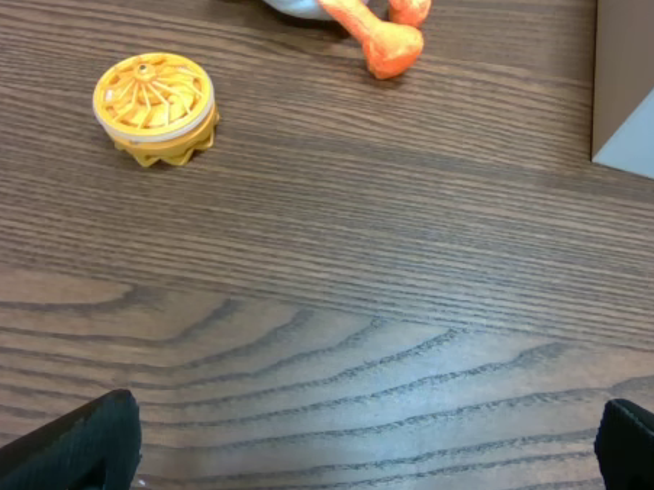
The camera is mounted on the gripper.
In this picture, how far from the camera is the surface at (132, 167) (centimeters)? Roughly is fine.
about 23 cm
What's the as-the-crow-flies distance from the surface at (599, 158) to the surface at (141, 155) (centimeters)? Roughly is fine.
about 23 cm
Compute the norm of the vector from the surface at (36, 373) to the surface at (215, 139). Measure in centimeters. Roughly is fine.
about 12 cm
Give me the range from the camera to the surface at (409, 186). Measure in centimeters. Roughly is fine.
about 23 cm
What's the distance from my viewpoint to the surface at (36, 373) (centimeters)? Roughly is fine.
about 18 cm
I need to know: is the surface at (215, 139) nearer the camera than the surface at (103, 402) is? Reply YES or NO.
NO
Is the surface at (599, 158) less than 10 cm away from where the picture was taken? Reply YES or NO.
NO
Taking 10 cm as the threshold, is the surface at (141, 155) beyond it from the camera? Reply YES or NO.
YES
